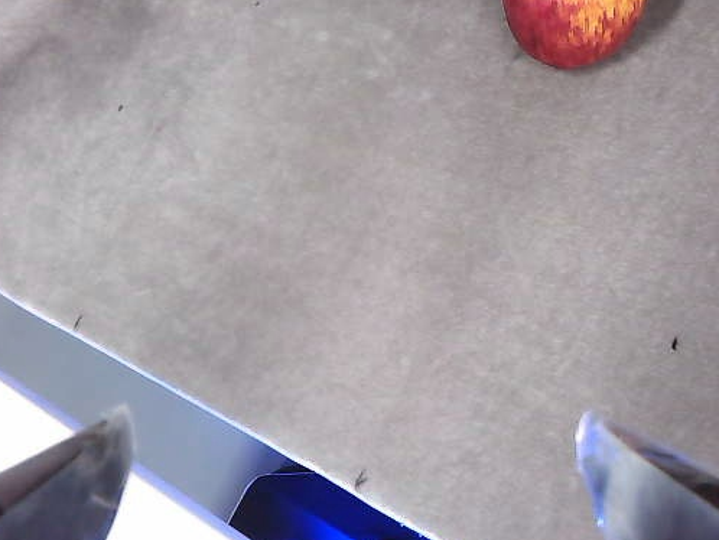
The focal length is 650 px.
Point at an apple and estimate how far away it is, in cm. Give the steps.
Location: (576, 9)
Endpoints: (506, 15), (641, 15)
Apparent span = 641 - 506 = 135 px
Real span ≈ 6.5 cm
Distance from the camera = focal length × real span / apparent span = 650 × 6.5 / 135 = 31.3 cm
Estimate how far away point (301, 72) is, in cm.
42.2
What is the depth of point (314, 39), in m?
0.426
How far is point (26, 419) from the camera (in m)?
0.418
